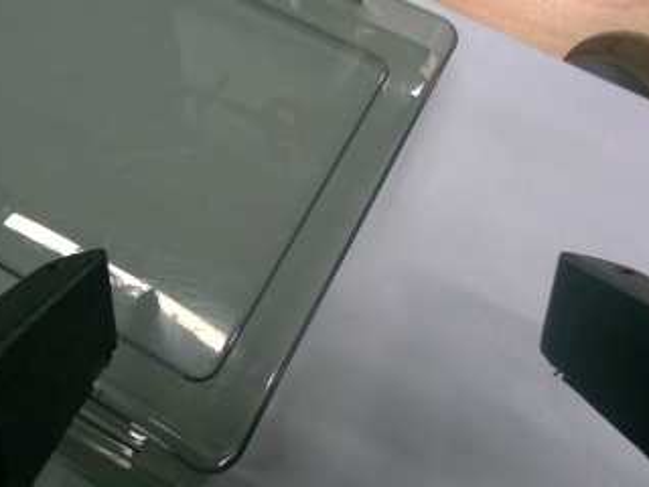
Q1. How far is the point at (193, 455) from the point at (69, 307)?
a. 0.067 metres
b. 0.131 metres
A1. a. 0.067 metres

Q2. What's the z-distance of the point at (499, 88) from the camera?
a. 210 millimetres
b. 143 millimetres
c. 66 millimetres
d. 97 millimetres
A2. b. 143 millimetres

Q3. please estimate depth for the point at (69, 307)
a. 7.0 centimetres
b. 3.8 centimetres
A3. a. 7.0 centimetres

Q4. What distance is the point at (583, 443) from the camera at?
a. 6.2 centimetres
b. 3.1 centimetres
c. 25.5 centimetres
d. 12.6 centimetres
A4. d. 12.6 centimetres

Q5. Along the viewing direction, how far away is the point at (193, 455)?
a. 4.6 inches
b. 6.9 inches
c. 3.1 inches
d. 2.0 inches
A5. a. 4.6 inches

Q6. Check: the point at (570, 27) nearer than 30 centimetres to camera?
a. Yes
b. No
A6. a. Yes

